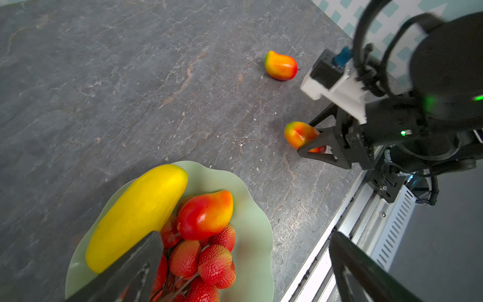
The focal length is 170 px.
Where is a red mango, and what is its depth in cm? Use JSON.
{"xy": [207, 212], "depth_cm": 20.4}
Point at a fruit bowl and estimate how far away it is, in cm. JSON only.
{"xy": [252, 288], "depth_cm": 21.6}
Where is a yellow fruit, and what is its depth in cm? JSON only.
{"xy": [138, 215], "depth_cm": 16.9}
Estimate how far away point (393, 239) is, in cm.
33.6
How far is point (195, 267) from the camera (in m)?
0.194
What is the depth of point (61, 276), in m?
0.217
